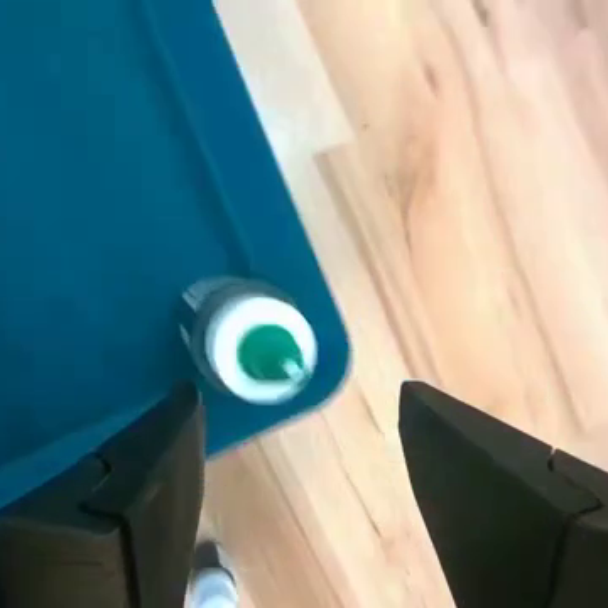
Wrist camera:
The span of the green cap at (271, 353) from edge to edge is 1.6 cm.
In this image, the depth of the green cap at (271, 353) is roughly 14.2 cm.
